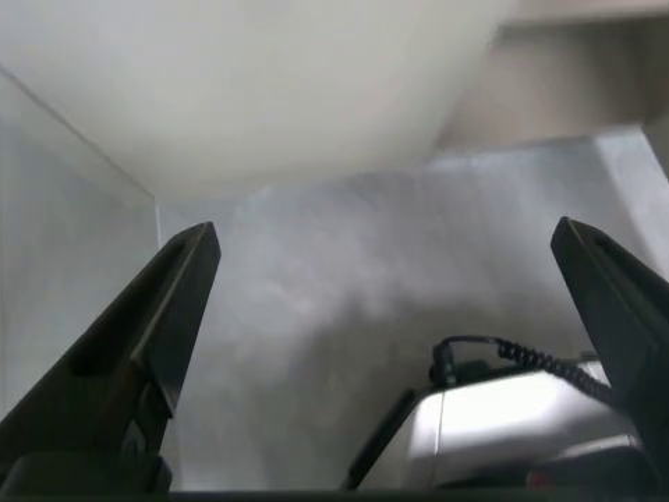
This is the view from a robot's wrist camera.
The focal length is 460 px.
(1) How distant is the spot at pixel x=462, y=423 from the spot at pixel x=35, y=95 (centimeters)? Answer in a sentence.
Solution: Between the spot at pixel x=35, y=95 and the spot at pixel x=462, y=423, the distance is 51.6 centimetres.
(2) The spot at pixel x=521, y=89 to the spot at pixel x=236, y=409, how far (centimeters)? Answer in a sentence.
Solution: The 3D distance between the spot at pixel x=521, y=89 and the spot at pixel x=236, y=409 comes to 68.2 centimetres.
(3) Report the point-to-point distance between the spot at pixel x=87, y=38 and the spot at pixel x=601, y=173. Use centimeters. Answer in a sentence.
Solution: From the spot at pixel x=87, y=38 to the spot at pixel x=601, y=173 it is 82.7 centimetres.
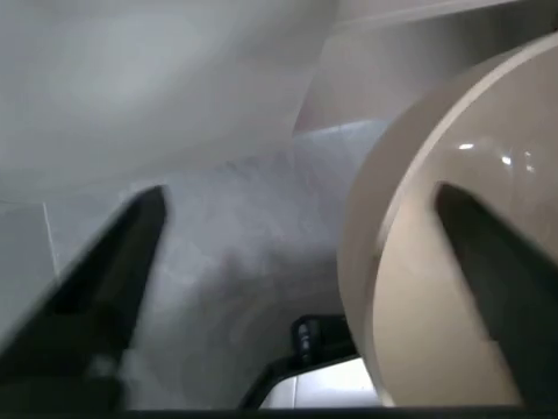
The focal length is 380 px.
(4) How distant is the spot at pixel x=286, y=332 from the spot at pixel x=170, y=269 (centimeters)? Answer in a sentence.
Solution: Between the spot at pixel x=170, y=269 and the spot at pixel x=286, y=332, the distance is 23.8 centimetres.
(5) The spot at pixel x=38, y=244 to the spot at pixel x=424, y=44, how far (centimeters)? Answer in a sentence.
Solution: The 3D distance between the spot at pixel x=38, y=244 and the spot at pixel x=424, y=44 comes to 71.0 centimetres.
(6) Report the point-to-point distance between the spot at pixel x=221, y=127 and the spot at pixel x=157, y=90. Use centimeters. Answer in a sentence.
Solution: From the spot at pixel x=221, y=127 to the spot at pixel x=157, y=90 it is 13.3 centimetres.
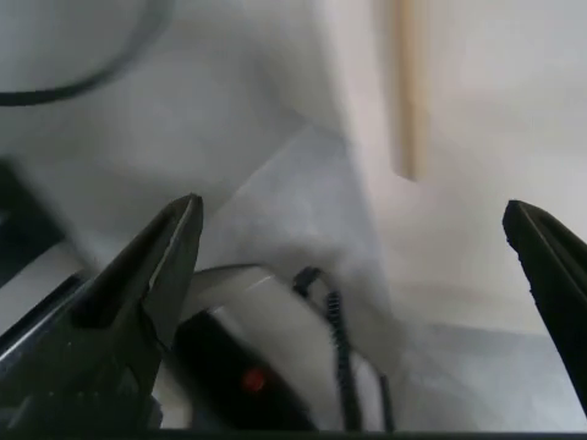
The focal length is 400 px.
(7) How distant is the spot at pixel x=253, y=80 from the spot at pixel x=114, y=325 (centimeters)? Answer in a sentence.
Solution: Between the spot at pixel x=114, y=325 and the spot at pixel x=253, y=80, the distance is 82.6 centimetres.
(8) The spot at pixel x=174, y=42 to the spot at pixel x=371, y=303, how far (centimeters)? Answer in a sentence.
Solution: The 3D distance between the spot at pixel x=174, y=42 and the spot at pixel x=371, y=303 comes to 59.3 centimetres.
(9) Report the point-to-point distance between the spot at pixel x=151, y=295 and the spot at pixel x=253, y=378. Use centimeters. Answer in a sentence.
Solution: From the spot at pixel x=151, y=295 to the spot at pixel x=253, y=378 it is 57.9 centimetres.
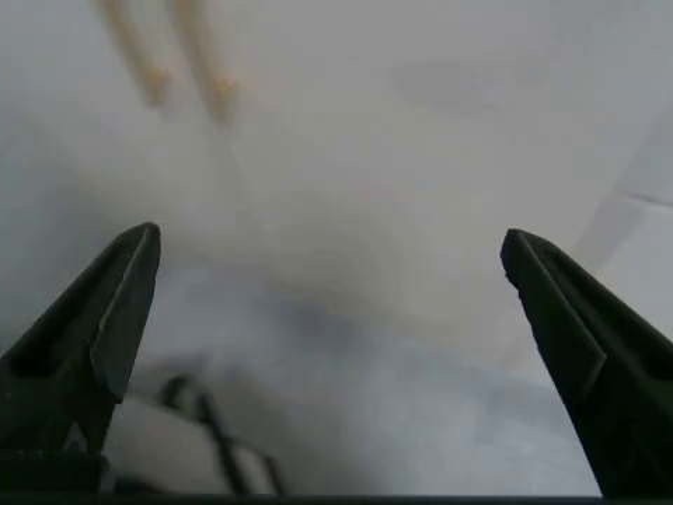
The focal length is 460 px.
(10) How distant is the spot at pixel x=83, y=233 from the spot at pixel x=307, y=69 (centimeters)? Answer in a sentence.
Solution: Between the spot at pixel x=307, y=69 and the spot at pixel x=83, y=233, the distance is 77.0 centimetres.
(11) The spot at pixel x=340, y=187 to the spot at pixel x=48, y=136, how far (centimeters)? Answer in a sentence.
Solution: The 3D distance between the spot at pixel x=340, y=187 and the spot at pixel x=48, y=136 comes to 47.9 centimetres.
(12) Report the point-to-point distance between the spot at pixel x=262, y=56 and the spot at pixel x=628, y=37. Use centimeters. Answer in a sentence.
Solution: From the spot at pixel x=262, y=56 to the spot at pixel x=628, y=37 it is 26.8 centimetres.
